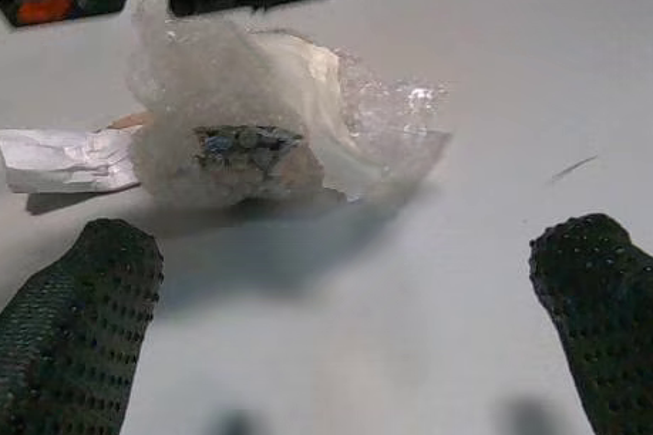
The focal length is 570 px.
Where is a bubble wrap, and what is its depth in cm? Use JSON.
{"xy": [219, 84], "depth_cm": 19.7}
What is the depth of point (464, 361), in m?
0.166
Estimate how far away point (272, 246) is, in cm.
21.0
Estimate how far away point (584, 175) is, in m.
0.233
